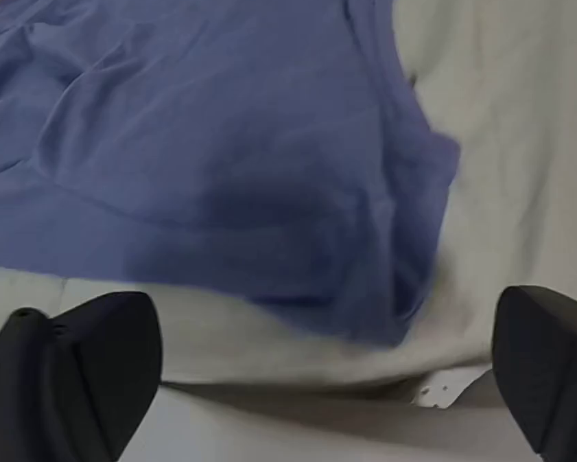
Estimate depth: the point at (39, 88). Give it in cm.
27.6 cm

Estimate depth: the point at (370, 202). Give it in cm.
16.7 cm

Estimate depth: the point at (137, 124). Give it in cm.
21.5 cm

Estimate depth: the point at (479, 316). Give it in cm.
14.9 cm

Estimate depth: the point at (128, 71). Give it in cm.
23.8 cm

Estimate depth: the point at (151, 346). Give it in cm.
10.8 cm

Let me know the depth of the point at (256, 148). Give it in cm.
18.9 cm

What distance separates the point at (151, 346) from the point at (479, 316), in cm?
12.2 cm

